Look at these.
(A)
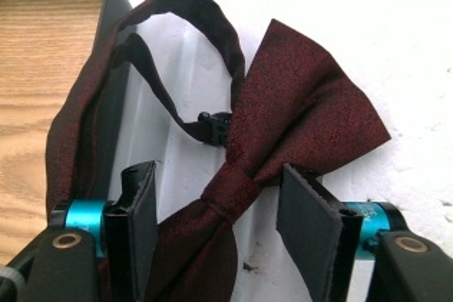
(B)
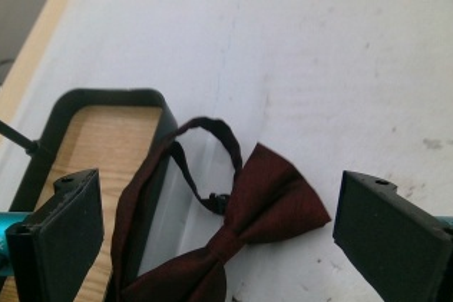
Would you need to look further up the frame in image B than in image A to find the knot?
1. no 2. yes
1. no
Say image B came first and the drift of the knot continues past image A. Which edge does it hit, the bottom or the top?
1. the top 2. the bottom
1. the top
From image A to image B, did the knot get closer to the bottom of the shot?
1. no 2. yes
2. yes
